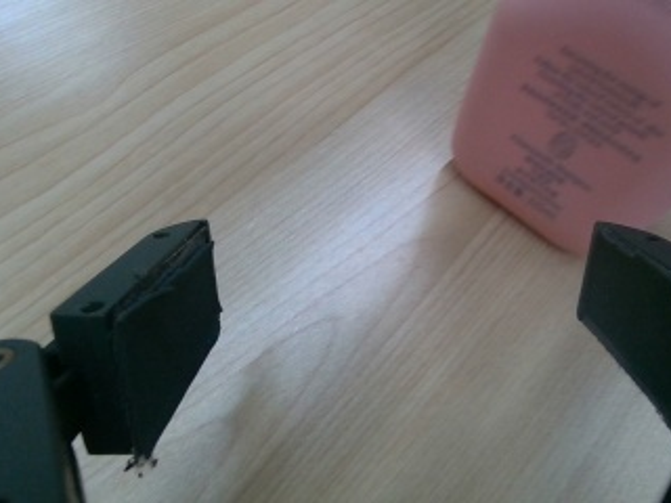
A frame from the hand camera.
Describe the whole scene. A pale wood-grain surface fills the view, with dark gripper fingers reaching in from the left and right edges. At the upper right sits a pink object with rounded corners and small, blurry dark print, partly cut off by the frame.
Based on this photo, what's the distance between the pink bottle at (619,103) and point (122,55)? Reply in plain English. Somewhere around 180 millimeters.
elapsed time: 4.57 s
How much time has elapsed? The elapsed time is 4.57 s.
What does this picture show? It shows a pink container-like object with dark printing on a light wood-grain surface, seen between two dark gripper fingers.
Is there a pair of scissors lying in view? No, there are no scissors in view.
